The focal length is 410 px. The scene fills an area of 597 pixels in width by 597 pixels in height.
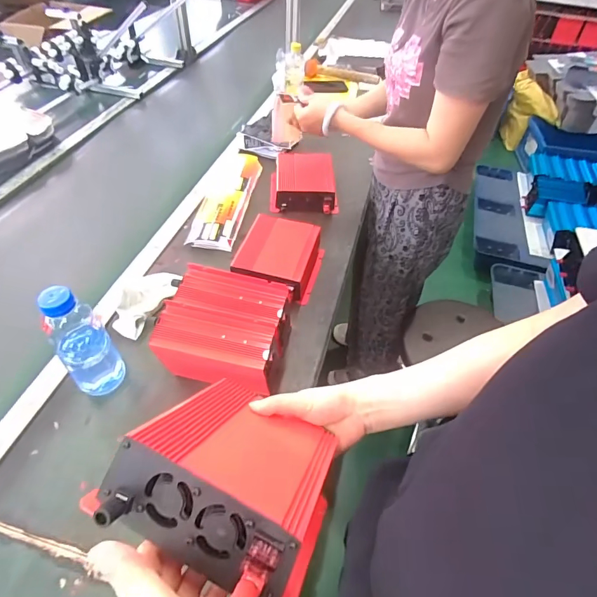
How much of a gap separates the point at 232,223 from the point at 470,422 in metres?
0.719

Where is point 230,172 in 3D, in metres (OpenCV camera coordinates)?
(-0.175, -0.326, 1.033)

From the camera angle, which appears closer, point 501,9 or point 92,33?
point 501,9

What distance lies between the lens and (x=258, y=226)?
0.821 m

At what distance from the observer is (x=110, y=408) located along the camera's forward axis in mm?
659

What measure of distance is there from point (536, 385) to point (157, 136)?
1.315 metres

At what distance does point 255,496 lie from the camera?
1.250ft

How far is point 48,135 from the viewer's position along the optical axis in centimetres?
107.5

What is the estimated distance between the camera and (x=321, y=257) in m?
0.849

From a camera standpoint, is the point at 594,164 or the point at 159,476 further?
the point at 594,164

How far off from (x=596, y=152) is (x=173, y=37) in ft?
6.544

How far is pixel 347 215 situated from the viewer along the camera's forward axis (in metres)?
0.950

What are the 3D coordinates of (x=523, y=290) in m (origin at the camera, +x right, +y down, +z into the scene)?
(0.873, -0.034, 1.548)

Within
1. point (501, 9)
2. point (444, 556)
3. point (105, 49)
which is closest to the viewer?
point (444, 556)

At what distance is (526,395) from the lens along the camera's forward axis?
0.237m

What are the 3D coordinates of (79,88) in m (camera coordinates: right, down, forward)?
(-0.649, -0.624, 1.189)

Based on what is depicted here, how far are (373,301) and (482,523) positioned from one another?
2.849 feet

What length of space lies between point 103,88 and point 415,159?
3.417 ft

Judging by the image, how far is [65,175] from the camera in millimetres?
1051

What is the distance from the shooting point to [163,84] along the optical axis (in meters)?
1.300

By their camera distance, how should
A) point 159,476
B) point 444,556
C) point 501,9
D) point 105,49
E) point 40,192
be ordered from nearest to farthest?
point 444,556
point 159,476
point 501,9
point 40,192
point 105,49

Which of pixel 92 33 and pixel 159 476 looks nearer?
pixel 159 476

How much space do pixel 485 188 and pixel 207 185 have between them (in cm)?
146.9
